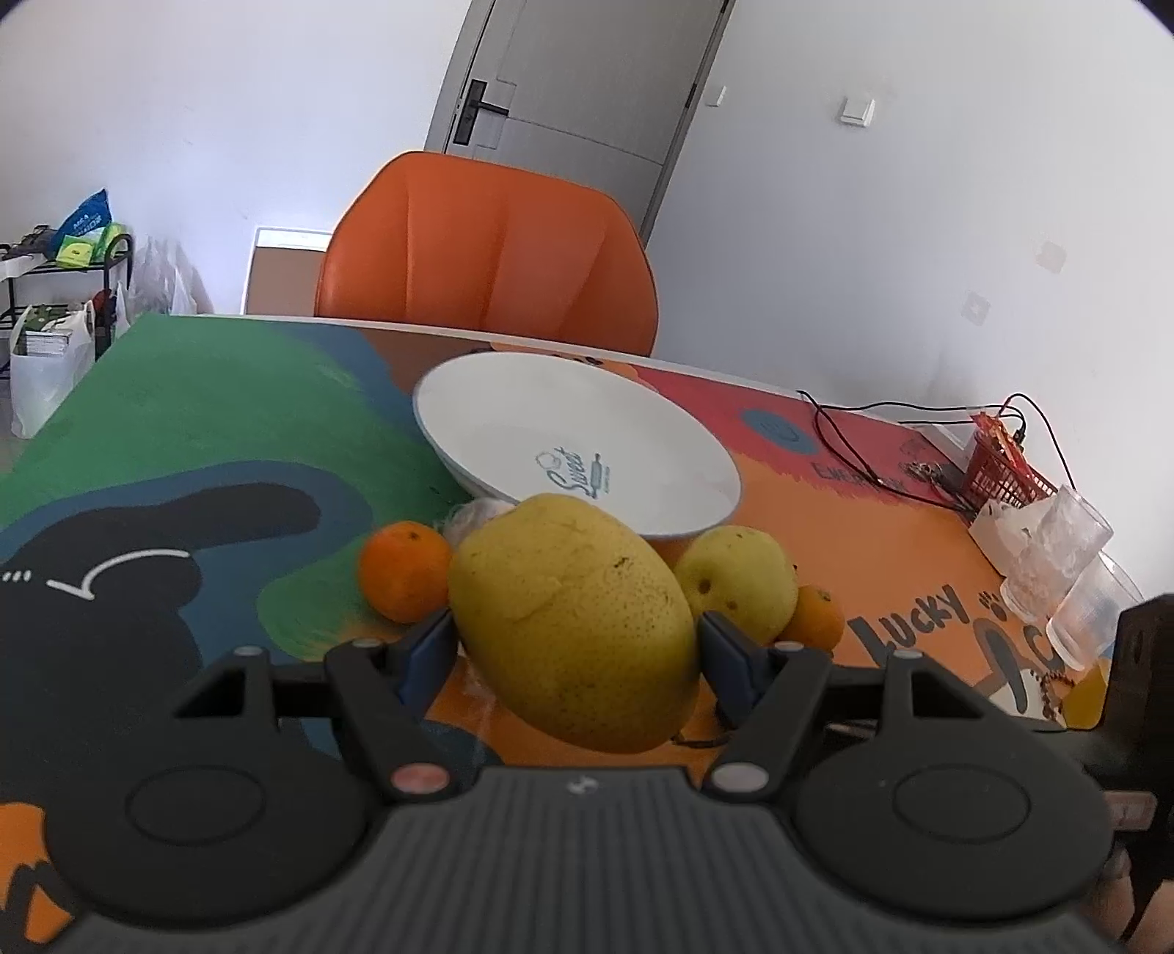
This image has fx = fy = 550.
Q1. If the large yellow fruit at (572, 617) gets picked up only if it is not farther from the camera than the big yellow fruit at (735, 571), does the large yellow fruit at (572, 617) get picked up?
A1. Yes

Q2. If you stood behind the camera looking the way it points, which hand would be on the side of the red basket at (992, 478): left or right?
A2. Right

